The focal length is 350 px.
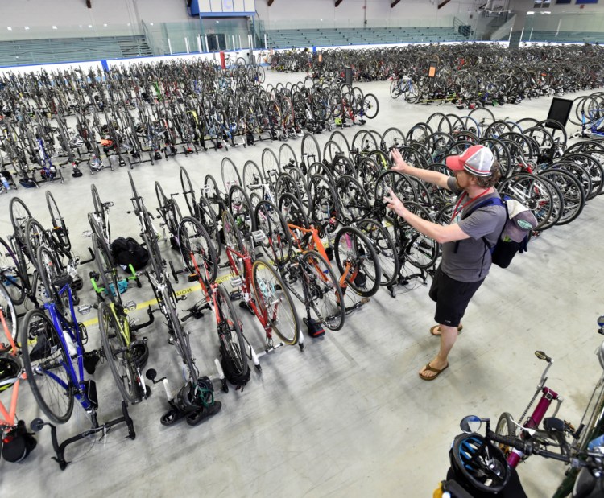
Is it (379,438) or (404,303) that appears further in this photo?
(404,303)

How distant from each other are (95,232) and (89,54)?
23.2 metres

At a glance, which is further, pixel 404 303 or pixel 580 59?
pixel 580 59

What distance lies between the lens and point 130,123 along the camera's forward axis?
7.68 metres

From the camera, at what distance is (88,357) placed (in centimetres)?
304

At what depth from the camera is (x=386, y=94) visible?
14289 mm

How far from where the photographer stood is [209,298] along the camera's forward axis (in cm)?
352

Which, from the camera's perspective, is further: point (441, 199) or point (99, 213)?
point (441, 199)

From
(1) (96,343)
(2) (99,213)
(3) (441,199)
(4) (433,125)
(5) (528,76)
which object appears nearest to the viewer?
(1) (96,343)

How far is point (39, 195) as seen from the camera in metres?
6.61

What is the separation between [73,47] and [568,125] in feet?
80.3

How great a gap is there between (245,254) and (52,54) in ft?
77.5

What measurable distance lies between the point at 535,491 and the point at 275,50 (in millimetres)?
27996

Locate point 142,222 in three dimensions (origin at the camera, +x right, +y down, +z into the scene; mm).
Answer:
(-1981, -331, 4395)

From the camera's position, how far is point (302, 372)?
2.97m

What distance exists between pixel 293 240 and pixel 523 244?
2203 millimetres

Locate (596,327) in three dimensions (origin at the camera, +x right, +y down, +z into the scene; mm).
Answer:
(2749, 729, 3295)

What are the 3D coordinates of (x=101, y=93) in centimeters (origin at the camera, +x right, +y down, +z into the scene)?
(-692, -538, 1220)

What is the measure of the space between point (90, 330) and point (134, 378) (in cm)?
121

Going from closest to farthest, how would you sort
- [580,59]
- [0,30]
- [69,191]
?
[69,191] → [580,59] → [0,30]

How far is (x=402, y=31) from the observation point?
3088 cm

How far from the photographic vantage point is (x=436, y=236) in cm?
211

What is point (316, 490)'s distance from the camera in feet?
7.22
